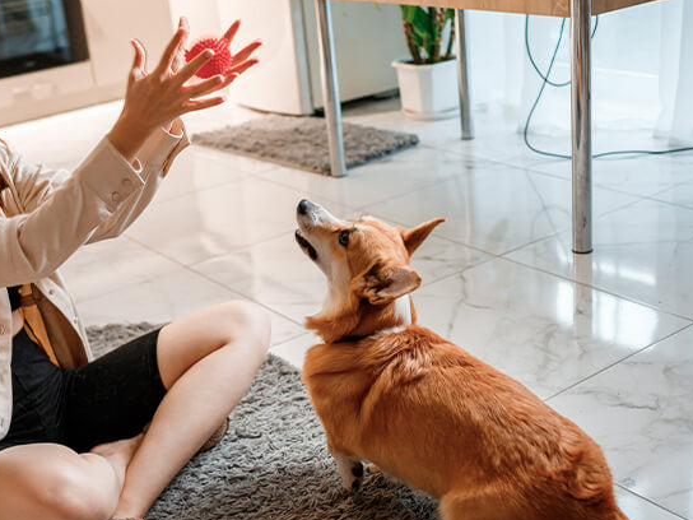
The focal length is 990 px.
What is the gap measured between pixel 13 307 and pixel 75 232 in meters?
0.34

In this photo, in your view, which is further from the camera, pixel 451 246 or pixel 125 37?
pixel 125 37

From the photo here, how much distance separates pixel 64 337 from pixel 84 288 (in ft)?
3.18

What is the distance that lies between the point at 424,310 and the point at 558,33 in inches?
67.3

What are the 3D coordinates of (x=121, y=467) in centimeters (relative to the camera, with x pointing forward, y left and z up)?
(149, 35, -32)

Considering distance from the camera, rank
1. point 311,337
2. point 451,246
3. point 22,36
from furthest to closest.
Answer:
point 22,36 → point 451,246 → point 311,337

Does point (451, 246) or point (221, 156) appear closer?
point (451, 246)

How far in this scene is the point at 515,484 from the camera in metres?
1.17

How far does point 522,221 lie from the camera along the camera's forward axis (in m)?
2.64

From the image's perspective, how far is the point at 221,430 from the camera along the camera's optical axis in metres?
1.70

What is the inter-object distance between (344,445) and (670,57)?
7.31 feet

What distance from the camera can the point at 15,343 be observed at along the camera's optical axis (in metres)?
1.45

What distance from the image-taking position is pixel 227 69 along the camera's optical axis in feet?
4.65

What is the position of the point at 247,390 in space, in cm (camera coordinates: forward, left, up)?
(181, 18, -24)

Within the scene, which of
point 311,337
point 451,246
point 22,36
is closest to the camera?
point 311,337

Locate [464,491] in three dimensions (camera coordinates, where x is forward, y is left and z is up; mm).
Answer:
(1216, -144, -284)

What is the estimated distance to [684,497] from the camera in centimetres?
145

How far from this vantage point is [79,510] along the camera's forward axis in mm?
1275

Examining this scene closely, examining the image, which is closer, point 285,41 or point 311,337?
point 311,337

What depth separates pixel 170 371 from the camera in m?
1.60

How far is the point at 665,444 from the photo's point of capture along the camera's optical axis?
1.58 metres

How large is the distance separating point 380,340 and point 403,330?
0.04 meters

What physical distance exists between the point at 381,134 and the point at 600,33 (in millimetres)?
808
